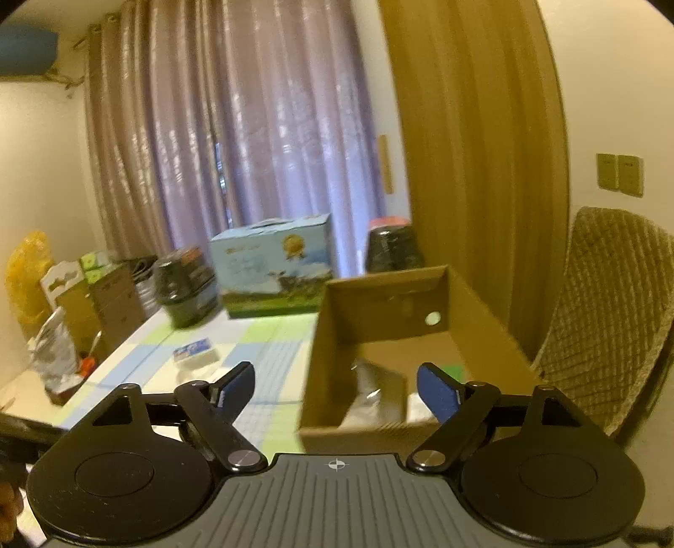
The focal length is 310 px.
Which is nearer in depth, pixel 148,256 or pixel 91,313?
Answer: It's pixel 91,313.
Which is nearer in depth, pixel 345,43 or pixel 90,392?
Answer: It's pixel 90,392.
Which is nearer in depth, pixel 588,221 or pixel 252,205?
Answer: It's pixel 588,221.
From this vantage point, how far off is pixel 100,257?
Answer: Pixel 100,257 sits about 4.3 feet away.
How far off is pixel 345,43 from pixel 90,392?
Answer: ~5.7 feet
I want to know how far pixel 588,221 is from pixel 100,257.
Answer: Best guess: 6.6 feet.
Pixel 252,205 to pixel 91,313, how far?
Answer: I get 3.3 feet.
